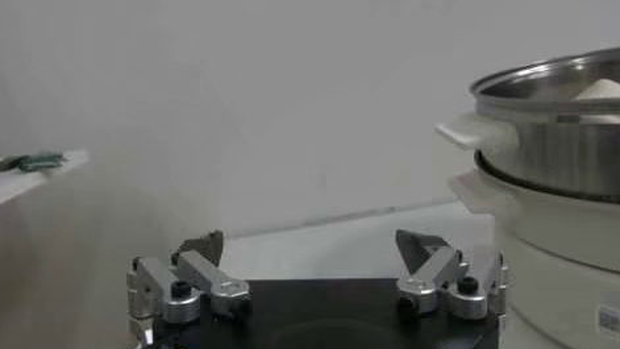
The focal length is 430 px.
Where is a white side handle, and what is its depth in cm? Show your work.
Location: (475, 132)
Endpoints: (437, 127), (516, 137)
Span in the image = √((516 − 437)² + (137 − 127)²) = 80 px
Real span ≈ 7.1 cm
Distance from the camera = focal length × real span / span in the image = 430 × 7.1 / 80 = 38.2 cm
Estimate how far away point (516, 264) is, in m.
0.388
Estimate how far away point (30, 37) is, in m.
0.707
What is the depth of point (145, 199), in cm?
75.2
